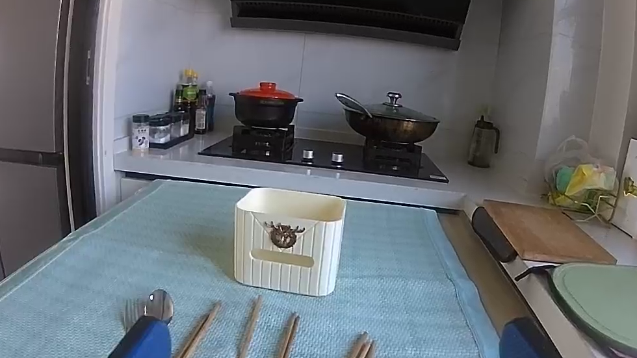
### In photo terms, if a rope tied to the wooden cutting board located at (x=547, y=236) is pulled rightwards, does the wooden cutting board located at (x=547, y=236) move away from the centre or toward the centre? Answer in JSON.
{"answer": "away from the centre"}

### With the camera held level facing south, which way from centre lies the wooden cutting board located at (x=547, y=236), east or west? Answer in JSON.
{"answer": "west"}

